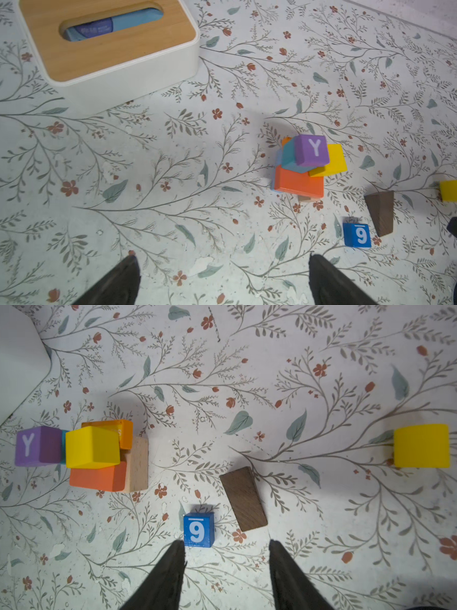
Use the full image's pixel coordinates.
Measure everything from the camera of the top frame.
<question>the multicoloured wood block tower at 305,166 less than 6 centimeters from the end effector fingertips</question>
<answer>no</answer>
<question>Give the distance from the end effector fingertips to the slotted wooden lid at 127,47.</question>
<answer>24 centimeters from the fingertips.</answer>
